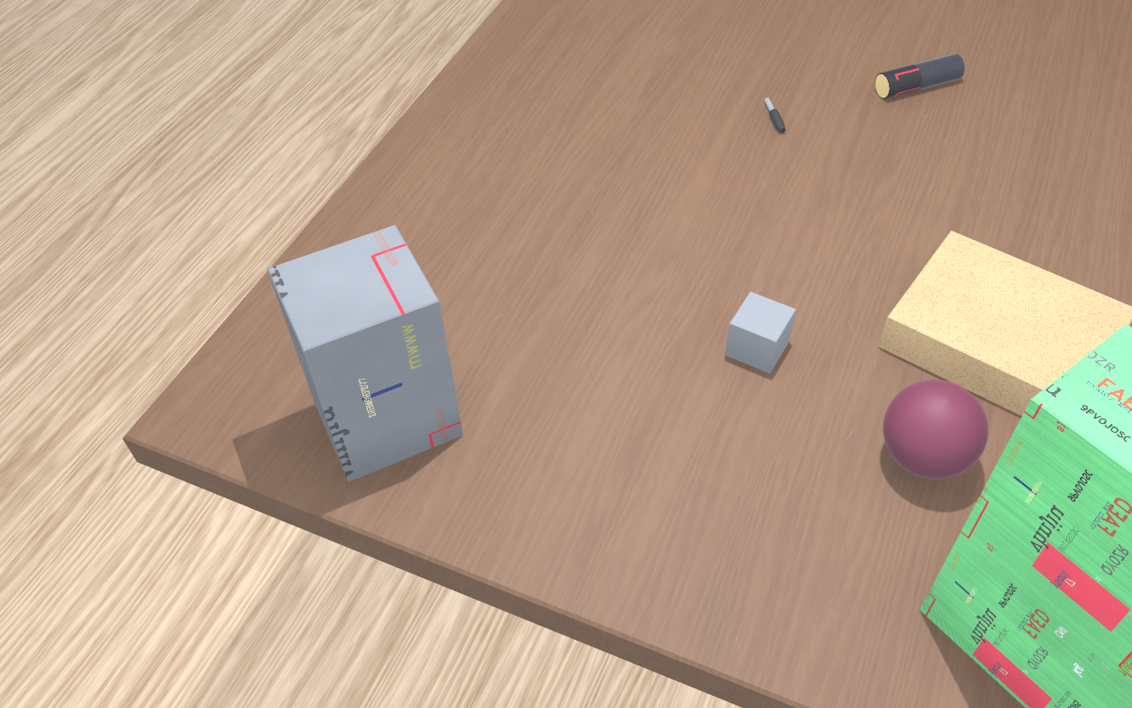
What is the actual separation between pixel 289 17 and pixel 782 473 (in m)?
2.07

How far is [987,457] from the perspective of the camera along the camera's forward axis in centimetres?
60.4

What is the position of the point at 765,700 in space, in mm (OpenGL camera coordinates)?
(102, -177, -522)

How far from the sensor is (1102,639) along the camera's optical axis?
17.19 inches

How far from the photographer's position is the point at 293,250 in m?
0.73

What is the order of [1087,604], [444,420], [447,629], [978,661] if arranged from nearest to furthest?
[1087,604], [978,661], [444,420], [447,629]

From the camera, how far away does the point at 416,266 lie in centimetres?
54.8

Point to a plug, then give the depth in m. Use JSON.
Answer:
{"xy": [776, 117], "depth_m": 0.805}

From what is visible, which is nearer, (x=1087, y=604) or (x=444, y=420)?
(x=1087, y=604)

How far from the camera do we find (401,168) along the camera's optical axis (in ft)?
2.59

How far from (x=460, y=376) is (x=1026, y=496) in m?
0.35

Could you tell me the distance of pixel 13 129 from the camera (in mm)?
2093

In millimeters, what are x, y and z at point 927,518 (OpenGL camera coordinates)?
(205, -93, -579)

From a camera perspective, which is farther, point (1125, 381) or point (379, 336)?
point (379, 336)

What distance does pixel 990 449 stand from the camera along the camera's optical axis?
608 mm

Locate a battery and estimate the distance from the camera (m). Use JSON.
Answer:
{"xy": [919, 76], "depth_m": 0.818}

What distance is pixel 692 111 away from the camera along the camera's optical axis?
82.4cm

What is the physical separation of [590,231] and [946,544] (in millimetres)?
323

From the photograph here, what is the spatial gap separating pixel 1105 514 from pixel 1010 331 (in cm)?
24.8
